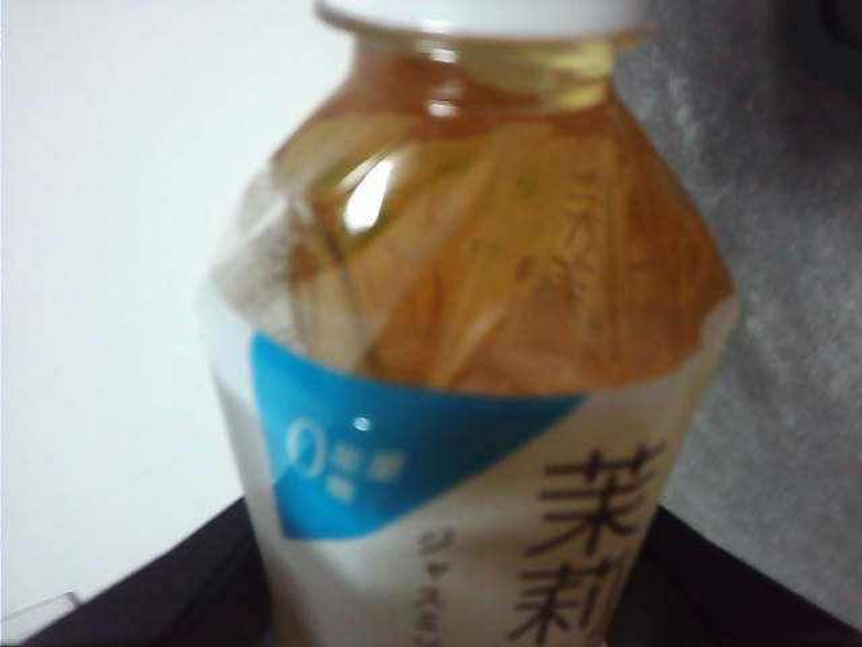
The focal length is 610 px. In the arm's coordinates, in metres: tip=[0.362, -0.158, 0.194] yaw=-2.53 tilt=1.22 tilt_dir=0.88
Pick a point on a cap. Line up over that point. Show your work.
Cap: pixel (579, 26)
Where the gripper would land: (445, 472)
Error right in the image: about -0.178 m, ignoring height (the point only appears right of the landing spot because of the viewpoint)
Error up in the image: about 0.048 m
Image right, in the arm's axes = (cos(yaw), sin(yaw)) = (cos(-2.53), sin(-2.53)) = (-0.819, -0.574)
Image up, in the arm's axes = (-sin(yaw), cos(yaw)) = (0.574, -0.819)
Move = error right * image right + error up * image up = -0.178 * (-0.819, -0.574) + 0.048 * (0.574, -0.819) = (0.173, 0.063) m
Goal = tip + move = (0.362, -0.158) + (0.173, 0.063) = (0.535, -0.095) m
Length of the move = sqrt(0.173^2 + 0.063^2) = 0.184 m
Lined up before the move (within 0.02 m)? 0.184 >= 0.02, so no
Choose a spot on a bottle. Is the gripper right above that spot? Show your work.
Bottle: pixel (492, 268)
Where the gripper would land: (445, 472)
Error right in the image: about -0.138 m, ignoring height (the point only appears right of the landing spot because of the viewpoint)
Error up in the image: about -0.041 m, ignoring height (the point only appears above the landing spot because of the viewpoint)
Image right, in the arm's axes = (cos(yaw), sin(yaw)) = (cos(-2.53), sin(-2.53)) = (-0.819, -0.574)
Image up, in the arm's axes = (-sin(yaw), cos(yaw)) = (0.574, -0.819)
Move = error right * image right + error up * image up = -0.138 * (-0.819, -0.574) + (-0.041) * (0.574, -0.819) = (0.089, 0.113) m
Goal = tip + move = (0.362, -0.158) + (0.089, 0.113) = (0.451, -0.045) m
Length of the move = sqrt(0.089^2 + 0.113^2) = 0.144 m
Lined up (within 0.02 m)? 0.144 >= 0.02, so no
